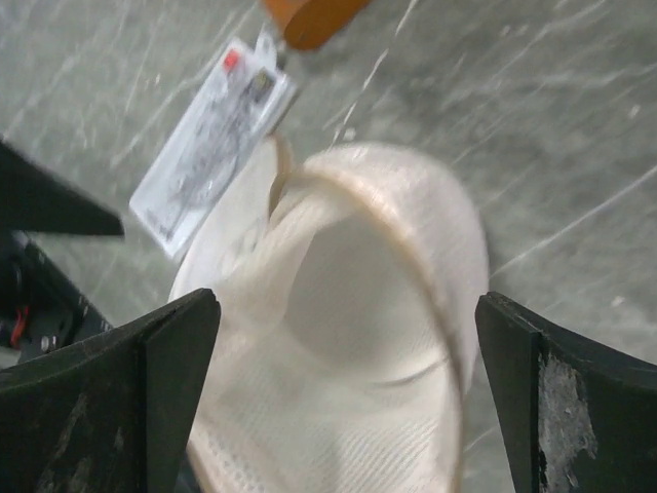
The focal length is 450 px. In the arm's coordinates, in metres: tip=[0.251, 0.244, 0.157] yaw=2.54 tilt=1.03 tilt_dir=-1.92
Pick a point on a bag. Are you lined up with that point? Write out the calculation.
Bag: at (336, 254)
Spot straight below the gripper: (446, 296)
Gap right in the image ~ -0.077 m
Gap up in the image ~ 0.029 m
Image right, in the arm's axes = (cos(yaw), sin(yaw)) = (cos(2.54), sin(2.54)) = (-0.824, 0.566)
Image up, in the arm's axes = (-sin(yaw), cos(yaw)) = (-0.566, -0.824)
Move = gap right * image right + gap up * image up = -0.077 * (-0.824, 0.566) + 0.029 * (-0.566, -0.824) = (0.047, -0.067) m
New position = tip + move = (0.251, 0.244) + (0.047, -0.067) = (0.298, 0.177) m
Distance to move = sqrt(0.047**2 + (-0.067)**2) = 0.082 m
Lined up (within 0.02 m)? 0.082 >= 0.02, so no
